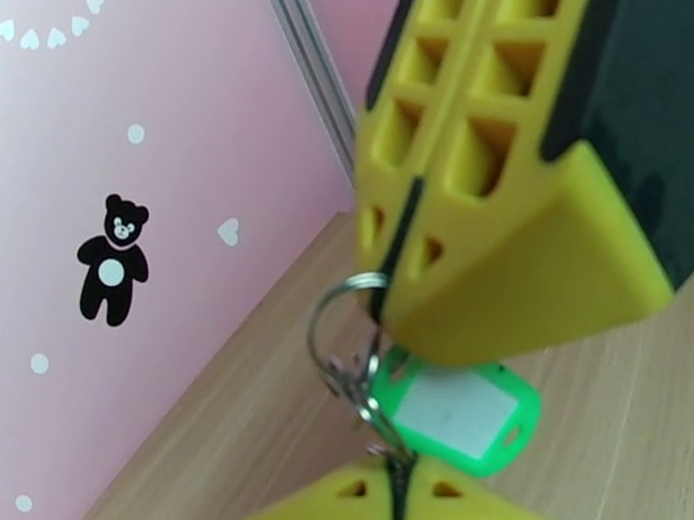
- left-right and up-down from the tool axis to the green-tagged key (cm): right 1, up 1
